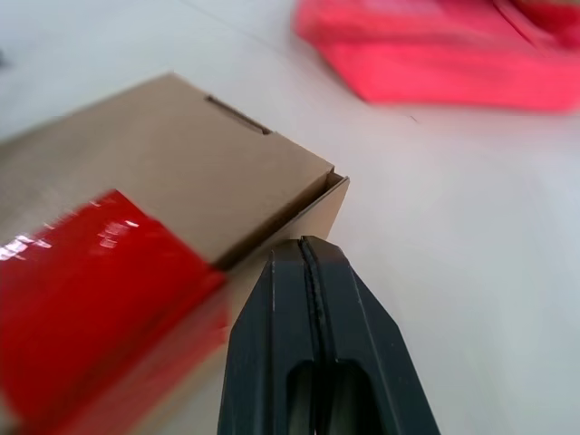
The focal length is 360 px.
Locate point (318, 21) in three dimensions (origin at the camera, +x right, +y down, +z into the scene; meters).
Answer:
(0.025, -0.143, 0.261)

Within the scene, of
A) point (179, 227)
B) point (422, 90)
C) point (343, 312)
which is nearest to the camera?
point (343, 312)

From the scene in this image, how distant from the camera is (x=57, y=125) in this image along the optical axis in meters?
0.114

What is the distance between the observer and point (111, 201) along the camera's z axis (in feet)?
0.309

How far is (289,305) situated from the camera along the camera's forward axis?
6.4cm

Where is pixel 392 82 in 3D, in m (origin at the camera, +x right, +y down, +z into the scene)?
(0.076, -0.094, 0.249)

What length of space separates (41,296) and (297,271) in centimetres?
5.5

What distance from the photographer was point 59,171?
100 mm

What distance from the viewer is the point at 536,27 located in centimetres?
28.6

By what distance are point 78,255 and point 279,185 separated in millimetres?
53

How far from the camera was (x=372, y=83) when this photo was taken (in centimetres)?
25.0

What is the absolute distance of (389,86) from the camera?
0.250 meters

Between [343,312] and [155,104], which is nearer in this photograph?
[343,312]

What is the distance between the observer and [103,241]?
85 mm

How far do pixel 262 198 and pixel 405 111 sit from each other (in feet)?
0.617

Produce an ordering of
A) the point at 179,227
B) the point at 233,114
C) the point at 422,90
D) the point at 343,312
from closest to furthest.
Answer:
the point at 343,312, the point at 179,227, the point at 233,114, the point at 422,90

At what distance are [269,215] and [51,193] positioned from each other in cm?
5.9

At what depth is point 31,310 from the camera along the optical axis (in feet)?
0.241

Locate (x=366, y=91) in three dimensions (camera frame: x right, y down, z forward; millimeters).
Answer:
(58, -88, 251)

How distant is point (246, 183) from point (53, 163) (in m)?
0.056

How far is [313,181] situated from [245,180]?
1.9 centimetres

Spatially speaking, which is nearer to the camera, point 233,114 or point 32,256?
point 32,256
